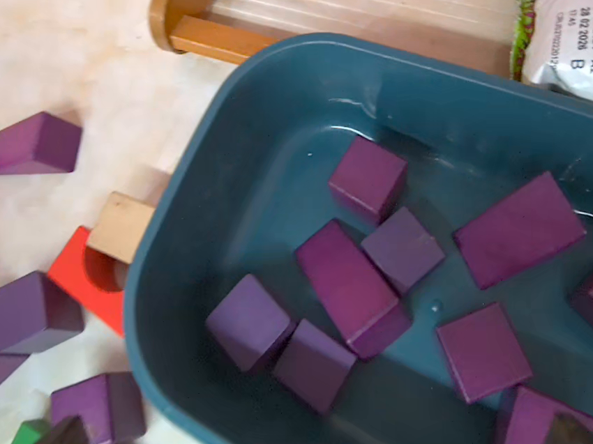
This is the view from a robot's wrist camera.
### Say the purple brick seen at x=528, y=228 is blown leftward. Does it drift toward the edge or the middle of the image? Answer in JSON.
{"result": "the middle"}

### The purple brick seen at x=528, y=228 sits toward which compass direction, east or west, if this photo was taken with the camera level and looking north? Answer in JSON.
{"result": "east"}

